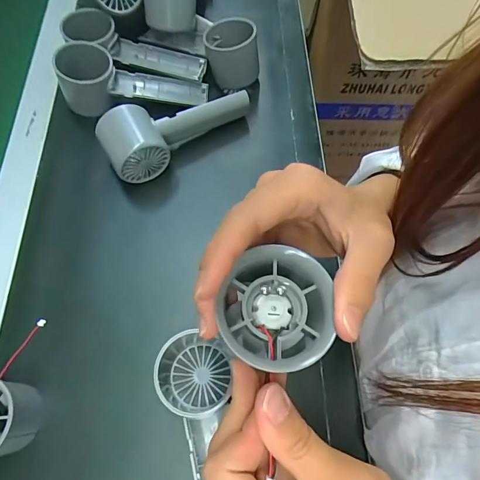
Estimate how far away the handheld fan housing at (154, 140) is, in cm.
36.8
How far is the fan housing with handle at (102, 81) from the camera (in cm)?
40.6
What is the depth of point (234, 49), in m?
0.38
